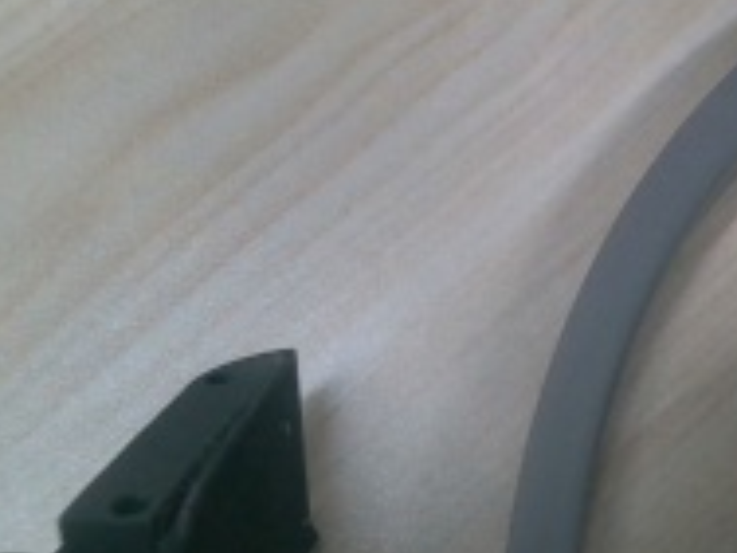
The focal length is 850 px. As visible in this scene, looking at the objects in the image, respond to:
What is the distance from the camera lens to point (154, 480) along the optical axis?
0.069 metres

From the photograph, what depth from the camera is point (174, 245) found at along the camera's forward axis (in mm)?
119

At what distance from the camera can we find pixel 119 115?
0.126 m

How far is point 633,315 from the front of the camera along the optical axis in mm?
108

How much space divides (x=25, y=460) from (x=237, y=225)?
3.9 cm

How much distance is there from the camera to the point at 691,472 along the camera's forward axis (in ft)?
0.335

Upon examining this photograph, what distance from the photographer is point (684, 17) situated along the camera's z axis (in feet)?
0.406

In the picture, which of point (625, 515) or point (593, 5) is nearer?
point (625, 515)

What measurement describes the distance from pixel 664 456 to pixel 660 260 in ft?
0.086

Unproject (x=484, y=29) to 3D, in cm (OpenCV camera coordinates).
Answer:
(1.7, -3.6, 12.6)

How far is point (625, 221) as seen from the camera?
11.4 centimetres

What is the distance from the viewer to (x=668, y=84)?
0.395ft

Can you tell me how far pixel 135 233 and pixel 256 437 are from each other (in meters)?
0.049

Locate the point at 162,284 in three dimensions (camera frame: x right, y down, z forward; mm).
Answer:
(-26, 1, 117)

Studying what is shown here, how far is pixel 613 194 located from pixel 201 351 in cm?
5.9
